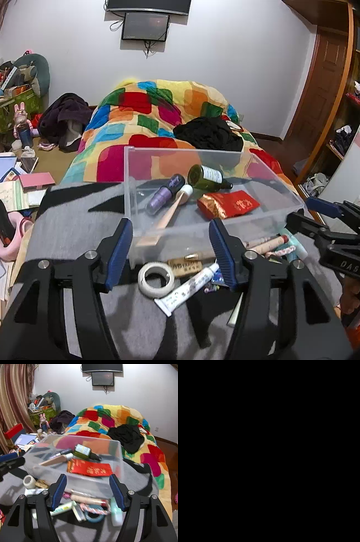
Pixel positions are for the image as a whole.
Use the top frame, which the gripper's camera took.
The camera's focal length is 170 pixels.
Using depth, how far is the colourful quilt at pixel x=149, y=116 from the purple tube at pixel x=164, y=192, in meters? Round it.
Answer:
0.57m
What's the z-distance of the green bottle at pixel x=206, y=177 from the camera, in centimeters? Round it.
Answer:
28cm
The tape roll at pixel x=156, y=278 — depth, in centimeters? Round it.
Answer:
17cm
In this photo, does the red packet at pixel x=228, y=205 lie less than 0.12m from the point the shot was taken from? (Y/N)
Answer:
N
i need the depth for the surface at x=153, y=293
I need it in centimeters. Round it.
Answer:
14cm
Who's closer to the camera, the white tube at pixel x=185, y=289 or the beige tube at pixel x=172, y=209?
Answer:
the white tube
